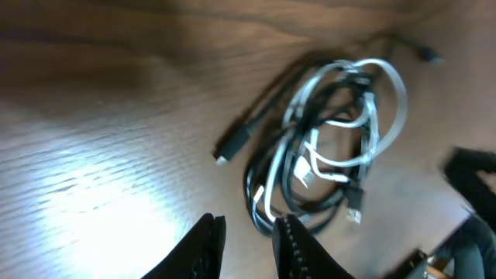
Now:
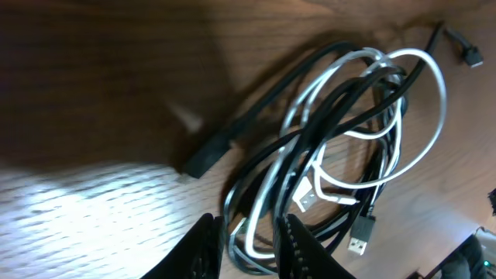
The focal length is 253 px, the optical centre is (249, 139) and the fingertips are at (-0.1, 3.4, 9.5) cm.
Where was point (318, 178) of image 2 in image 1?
[314, 159]
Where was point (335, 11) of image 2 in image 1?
[312, 37]
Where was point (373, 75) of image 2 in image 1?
[345, 80]
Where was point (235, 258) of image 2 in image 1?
[257, 221]
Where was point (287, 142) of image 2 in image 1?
[287, 131]
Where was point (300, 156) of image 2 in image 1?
[297, 140]
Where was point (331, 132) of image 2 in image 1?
[317, 123]
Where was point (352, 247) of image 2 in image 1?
[349, 217]
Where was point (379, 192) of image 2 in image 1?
[366, 168]
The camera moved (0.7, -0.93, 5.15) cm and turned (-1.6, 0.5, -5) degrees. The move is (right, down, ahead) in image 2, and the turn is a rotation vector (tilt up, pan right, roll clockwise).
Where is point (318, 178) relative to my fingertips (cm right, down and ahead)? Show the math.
Match in image 1: (314, 159)
Lens distortion: small
Without the rotation = (314, 159) rotated by (1.6, -0.5, 5) degrees = (310, 157)
Disparity in y = 157 − 178 = -21 px
Pixels from centre = 157 − 139 = 18 px
Depth = (focal length × move down − pixels from centre × move ahead) / disparity = (253 × (-0.93) − 18 × 5.15) / (-21) = (-235.29 − 92.7) / (-21) = -327.99 / (-21) = 15.6 cm
Right of the camera = (x − centre x) × depth / focal length = (318 − 249) × 15.6 / 253 = 4.3 cm
Down from the camera = (y − centre y) × depth / focal length = (178 − 139) × 15.6 / 253 = 2.4 cm
Offset = (right, down, depth) − fingertips = (4.3, 2.4, 15.6) − (-0.1, 3.4, 9.5) = (4.4, -1.0, 6.1) cm
Between the fingers? no
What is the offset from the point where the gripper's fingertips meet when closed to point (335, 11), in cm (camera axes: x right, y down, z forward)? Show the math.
Match in image 1: (312, 37)
Lens distortion: small
Without the rotation = (312, 37) rotated by (1.6, -0.5, 5) degrees = (319, 35)
Disparity in y = 35 − 11 = 24 px
Pixels from centre = 35 − 139 = -104 px
Depth = (focal length × move down − pixels from centre × move ahead) / disparity = (253 × (-0.93) − (-104) × 5.15) / 24 = (-235.29 − (-535.6)) / 24 = 300.31 / 24 = 12.5 cm
Right of the camera = (x − centre x) × depth / focal length = (335 − 249) × 12.5 / 253 = 4.2 cm
Down from the camera = (y − centre y) × depth / focal length = (11 − 139) × 12.5 / 253 = -6.3 cm
Offset = (right, down, depth) − fingertips = (4.2, -6.3, 12.5) − (-0.1, 3.4, 9.5) = (4.3, -9.7, 3.0) cm
Between the fingers? no
